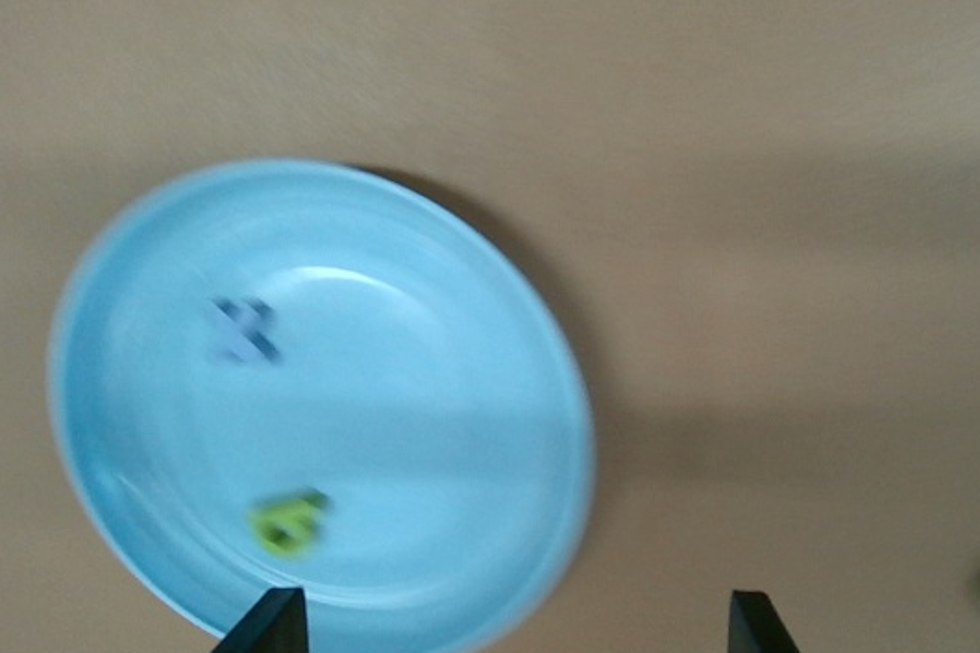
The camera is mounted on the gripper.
If a pan meant to centre the green letter @ (291, 522) went the right way but far too far, which edge of the view would the green letter @ (291, 522) drift toward, right or left?
right

If you slide a card upward over the picture from the bottom, which of the green letter @ (291, 522) or the dark blue letter @ (245, 332) disappears sooner?
the green letter

Reading the picture as a north-up map, is the dark blue letter @ (245, 332) further north than the green letter @ (291, 522)?
yes

